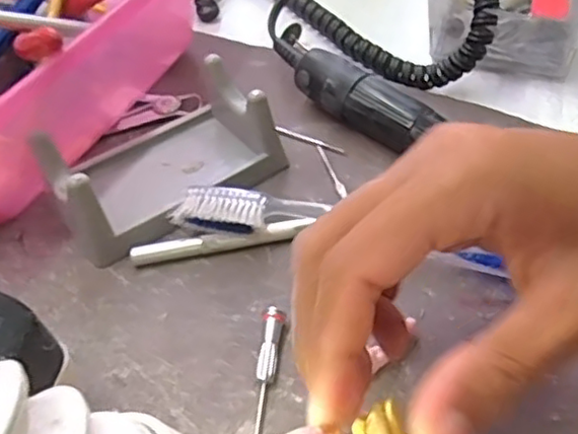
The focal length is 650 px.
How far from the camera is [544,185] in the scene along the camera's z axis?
0.157m

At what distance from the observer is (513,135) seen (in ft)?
0.541

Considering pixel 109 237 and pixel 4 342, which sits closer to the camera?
pixel 4 342

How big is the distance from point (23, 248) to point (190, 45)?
156 mm

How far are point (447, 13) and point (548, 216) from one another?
225mm

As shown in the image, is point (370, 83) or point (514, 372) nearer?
point (514, 372)

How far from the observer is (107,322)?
0.273m

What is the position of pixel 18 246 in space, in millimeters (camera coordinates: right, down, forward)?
(-112, 13, 304)

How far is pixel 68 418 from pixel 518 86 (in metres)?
0.317

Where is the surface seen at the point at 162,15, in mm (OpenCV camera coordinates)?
(-65, -109, 372)

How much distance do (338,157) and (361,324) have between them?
172 millimetres

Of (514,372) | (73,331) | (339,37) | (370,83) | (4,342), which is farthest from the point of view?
(339,37)

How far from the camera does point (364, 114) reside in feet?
1.048

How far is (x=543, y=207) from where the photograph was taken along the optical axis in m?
0.158

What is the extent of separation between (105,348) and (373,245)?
141 millimetres

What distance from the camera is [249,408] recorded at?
0.243m

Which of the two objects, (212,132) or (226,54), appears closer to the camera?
(212,132)

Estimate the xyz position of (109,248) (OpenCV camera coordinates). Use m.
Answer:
(-0.072, 0.013, 0.289)

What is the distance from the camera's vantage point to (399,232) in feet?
0.535

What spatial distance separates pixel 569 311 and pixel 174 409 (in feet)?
0.486

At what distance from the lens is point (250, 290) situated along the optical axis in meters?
0.276

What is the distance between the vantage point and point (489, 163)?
0.158 m

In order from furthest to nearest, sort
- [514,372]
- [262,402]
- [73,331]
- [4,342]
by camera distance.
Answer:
[73,331] > [262,402] > [4,342] > [514,372]
